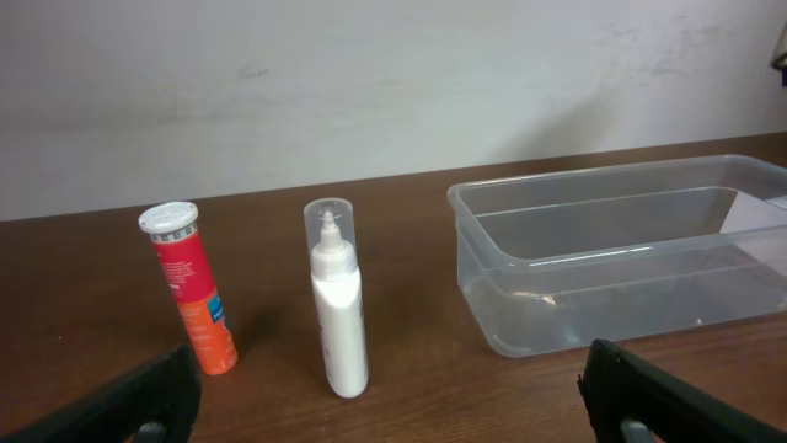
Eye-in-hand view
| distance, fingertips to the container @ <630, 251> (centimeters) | 23.7 |
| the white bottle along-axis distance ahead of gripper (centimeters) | 12.6 |
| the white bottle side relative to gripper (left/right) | left |
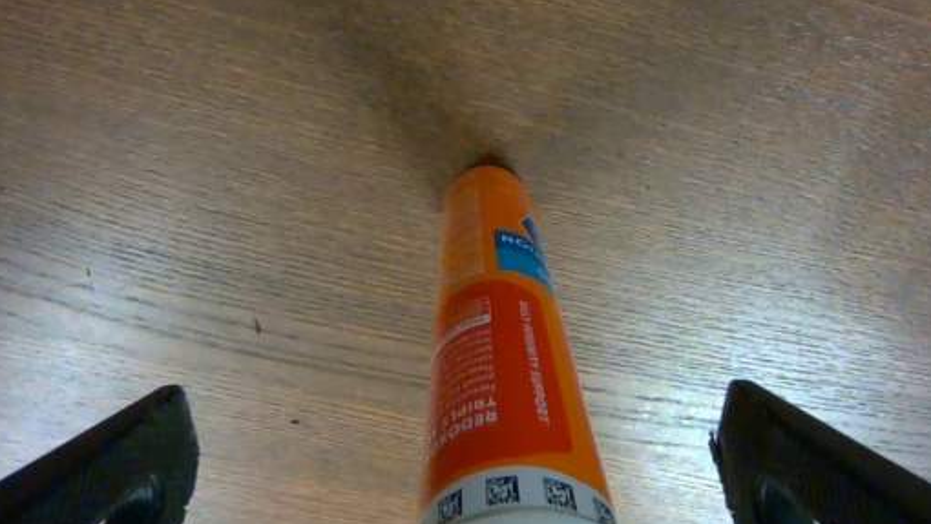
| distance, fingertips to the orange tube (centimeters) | 2.1 |
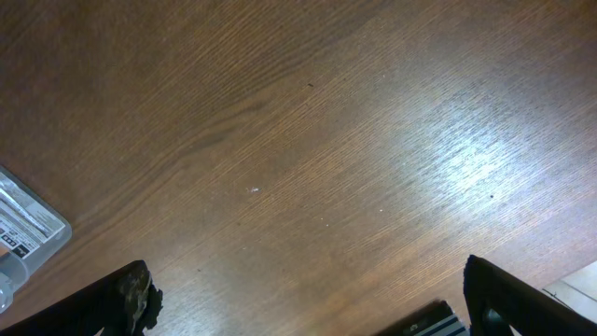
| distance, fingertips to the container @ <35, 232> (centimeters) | 30.4 |
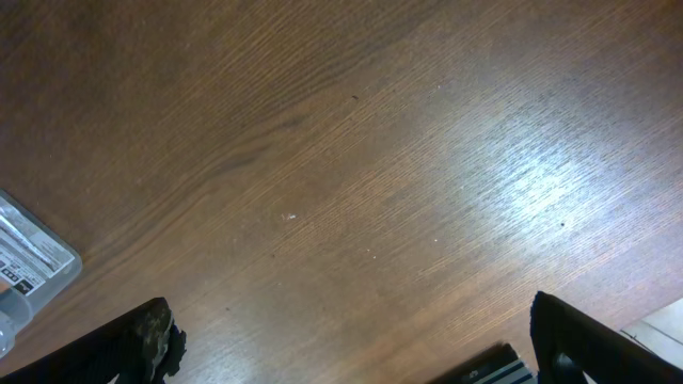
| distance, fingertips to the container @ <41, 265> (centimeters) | 30.5 |
